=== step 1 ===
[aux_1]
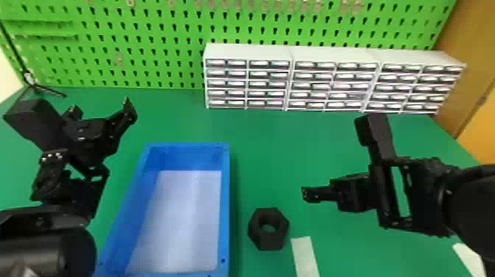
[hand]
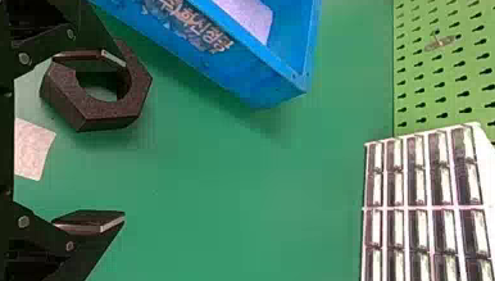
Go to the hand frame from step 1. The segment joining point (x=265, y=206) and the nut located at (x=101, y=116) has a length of 272 mm.
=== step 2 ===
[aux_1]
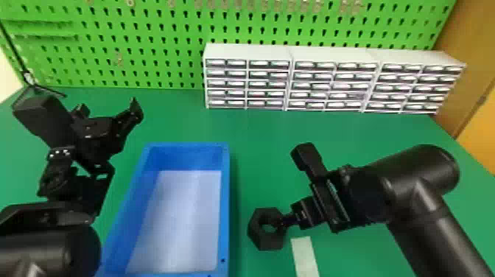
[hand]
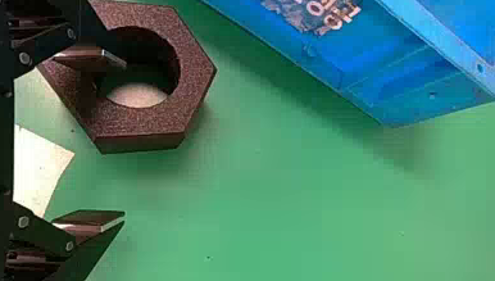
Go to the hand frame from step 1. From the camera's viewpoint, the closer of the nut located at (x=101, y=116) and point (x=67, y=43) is point (x=67, y=43).
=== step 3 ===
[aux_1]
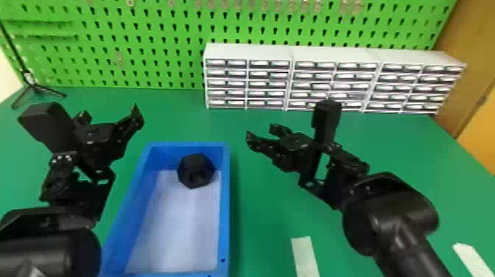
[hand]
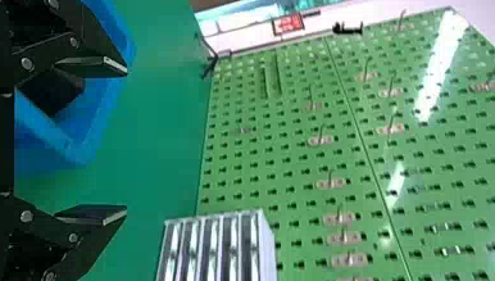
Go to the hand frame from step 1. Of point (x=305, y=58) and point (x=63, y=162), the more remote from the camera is point (x=305, y=58).
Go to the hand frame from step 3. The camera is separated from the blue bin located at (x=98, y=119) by 320 mm.
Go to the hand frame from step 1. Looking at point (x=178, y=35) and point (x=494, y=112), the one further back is point (x=494, y=112).
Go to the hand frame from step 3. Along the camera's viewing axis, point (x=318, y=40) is 1177 mm out.
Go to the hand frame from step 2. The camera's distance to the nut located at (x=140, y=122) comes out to 156 mm.
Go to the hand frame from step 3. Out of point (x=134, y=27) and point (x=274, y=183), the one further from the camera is point (x=274, y=183).
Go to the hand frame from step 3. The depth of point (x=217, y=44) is 1621 mm.
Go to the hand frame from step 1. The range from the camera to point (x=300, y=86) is 380 mm.
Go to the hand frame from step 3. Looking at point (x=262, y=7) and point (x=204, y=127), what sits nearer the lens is point (x=204, y=127).
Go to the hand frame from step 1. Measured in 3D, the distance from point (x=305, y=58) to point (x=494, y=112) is 540 mm.
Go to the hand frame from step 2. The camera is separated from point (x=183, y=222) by 202 mm.
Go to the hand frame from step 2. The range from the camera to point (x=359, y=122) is 280 mm.
